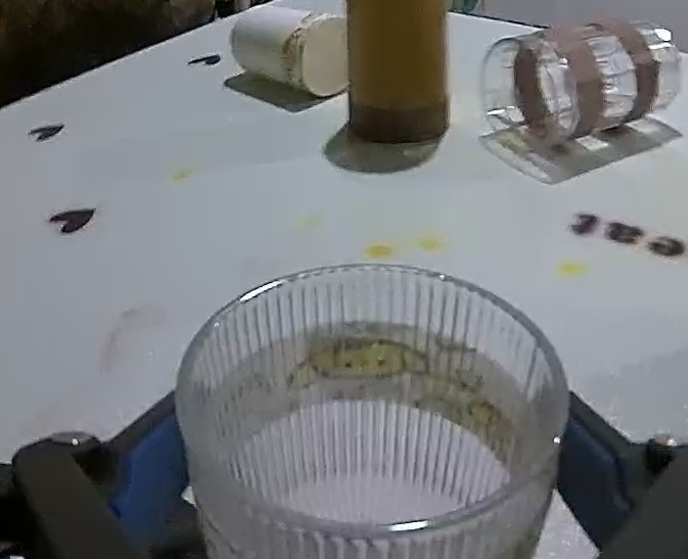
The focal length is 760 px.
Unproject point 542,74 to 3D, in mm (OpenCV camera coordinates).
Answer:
(126, -130, 461)

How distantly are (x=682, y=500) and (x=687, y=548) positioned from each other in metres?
0.011

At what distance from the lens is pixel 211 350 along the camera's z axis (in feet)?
0.435

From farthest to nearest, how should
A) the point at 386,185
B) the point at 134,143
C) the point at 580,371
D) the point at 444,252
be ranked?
the point at 134,143 > the point at 386,185 > the point at 444,252 > the point at 580,371

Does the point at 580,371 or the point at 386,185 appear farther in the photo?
the point at 386,185

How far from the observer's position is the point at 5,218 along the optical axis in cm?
44.5

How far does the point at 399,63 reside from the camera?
0.470 meters

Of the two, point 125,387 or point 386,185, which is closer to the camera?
point 125,387

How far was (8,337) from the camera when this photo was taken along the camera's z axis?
34.4 centimetres

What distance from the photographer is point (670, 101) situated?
0.491 meters

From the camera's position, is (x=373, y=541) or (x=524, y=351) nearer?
(x=373, y=541)

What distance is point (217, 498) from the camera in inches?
4.36

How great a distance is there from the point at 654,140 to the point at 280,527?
1.515 ft

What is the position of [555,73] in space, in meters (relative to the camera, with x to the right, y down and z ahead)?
(0.132, -0.128, 0.451)

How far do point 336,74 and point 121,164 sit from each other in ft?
0.588

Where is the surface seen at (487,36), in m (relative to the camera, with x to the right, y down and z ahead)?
(0.135, -0.230, 0.688)

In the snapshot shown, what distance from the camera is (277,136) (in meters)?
0.520

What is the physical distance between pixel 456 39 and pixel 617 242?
36.1 cm

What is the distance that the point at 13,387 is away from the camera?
31.5 cm

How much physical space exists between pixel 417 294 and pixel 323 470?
42mm

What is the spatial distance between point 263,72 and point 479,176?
221 mm

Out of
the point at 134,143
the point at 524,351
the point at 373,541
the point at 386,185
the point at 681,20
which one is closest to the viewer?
the point at 373,541

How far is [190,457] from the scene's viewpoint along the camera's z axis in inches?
4.48
